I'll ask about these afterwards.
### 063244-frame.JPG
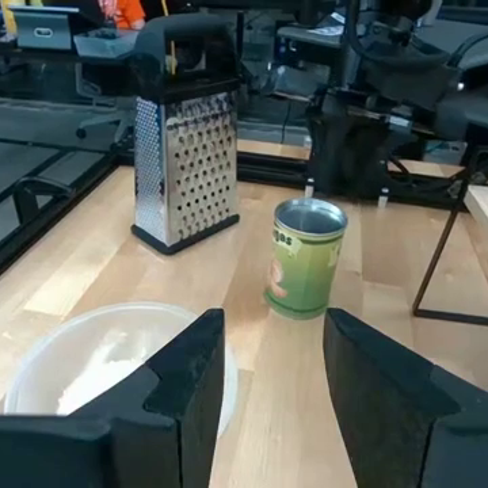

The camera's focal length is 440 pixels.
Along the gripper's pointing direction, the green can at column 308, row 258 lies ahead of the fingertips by 0.270m.
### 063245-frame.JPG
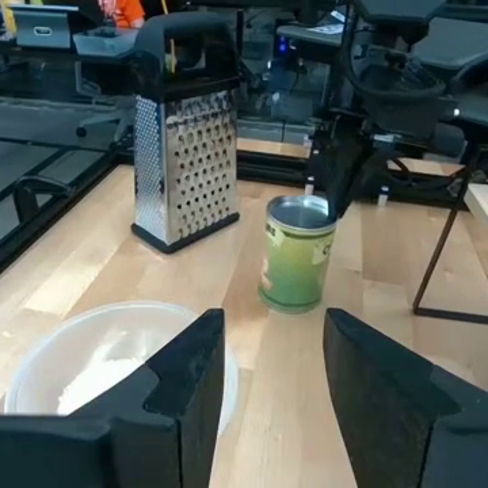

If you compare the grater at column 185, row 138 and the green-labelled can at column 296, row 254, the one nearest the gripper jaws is the green-labelled can.
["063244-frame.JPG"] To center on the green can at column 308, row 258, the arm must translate right.
